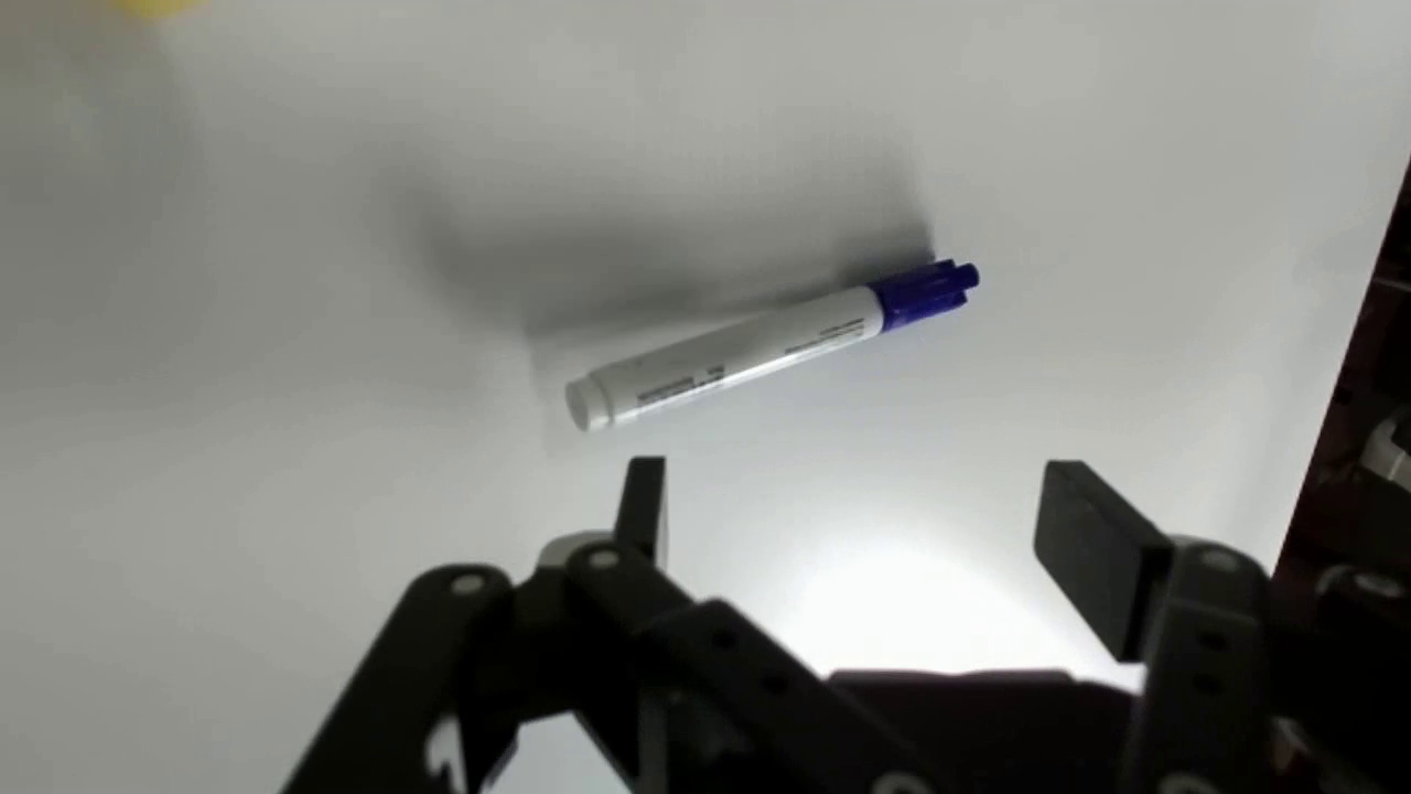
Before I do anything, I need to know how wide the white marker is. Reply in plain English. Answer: About 1.5 centimeters across.
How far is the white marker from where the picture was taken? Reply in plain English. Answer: It's about 20.0 centimeters away.
